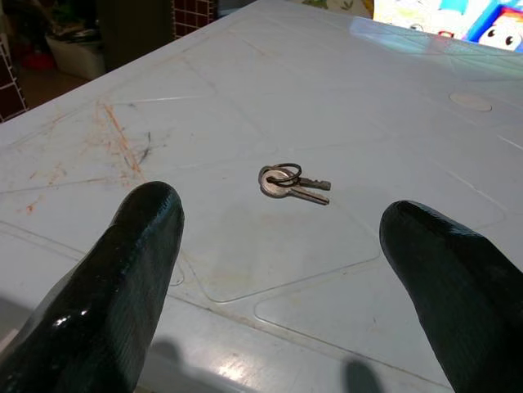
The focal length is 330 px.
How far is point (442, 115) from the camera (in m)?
0.349
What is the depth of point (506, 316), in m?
0.058
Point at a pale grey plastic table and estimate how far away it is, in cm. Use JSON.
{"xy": [245, 74], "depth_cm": 36.9}
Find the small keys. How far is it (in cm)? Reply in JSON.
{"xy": [289, 182], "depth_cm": 23.0}
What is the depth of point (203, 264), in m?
0.175
